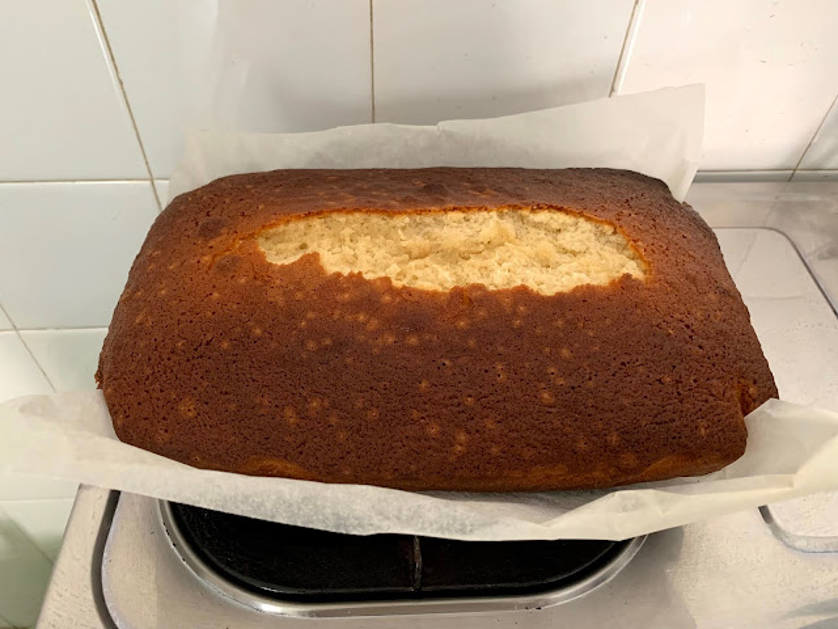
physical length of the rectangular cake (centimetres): 29.7
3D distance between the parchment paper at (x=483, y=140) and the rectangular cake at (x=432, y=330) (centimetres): 13.9
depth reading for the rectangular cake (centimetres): 45.8
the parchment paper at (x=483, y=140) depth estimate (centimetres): 54.8
